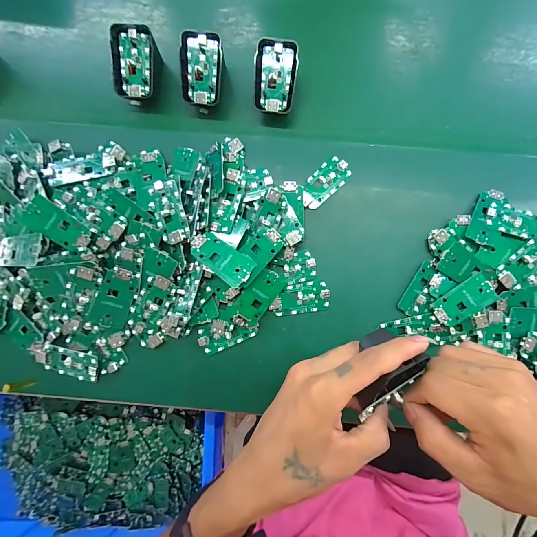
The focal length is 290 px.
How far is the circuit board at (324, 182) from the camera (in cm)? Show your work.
Endpoints: (303, 205), (348, 164)
True size ≈ 6.6 cm
Size in the image = √((348 − 303)² + (205 − 164)²) = 61 px
Distance = focal length × true size / size in the image = 290 × 6.6 / 61 = 31.4 cm
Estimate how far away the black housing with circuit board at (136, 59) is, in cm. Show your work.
Endpoints: (132, 24), (140, 105)
True size ≈ 9.0 cm
Size in the image = √((140 − 132)² + (105 − 24)²) = 81 px
Distance = focal length × true size / size in the image = 290 × 9.0 / 81 = 32.2 cm
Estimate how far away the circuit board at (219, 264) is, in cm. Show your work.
Endpoints: (191, 240), (249, 278)
True size ≈ 6.8 cm
Size in the image = √((249 − 191)² + (278 − 240)²) = 69 px
Distance = focal length × true size / size in the image = 290 × 6.8 / 69 = 28.6 cm
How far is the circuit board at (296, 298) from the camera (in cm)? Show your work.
Endpoints: (270, 306), (330, 295)
True size ≈ 6.4 cm
Size in the image = √((330 − 270)² + (306 − 295)²) = 61 px
Distance = focal length × true size / size in the image = 290 × 6.4 / 61 = 30.4 cm
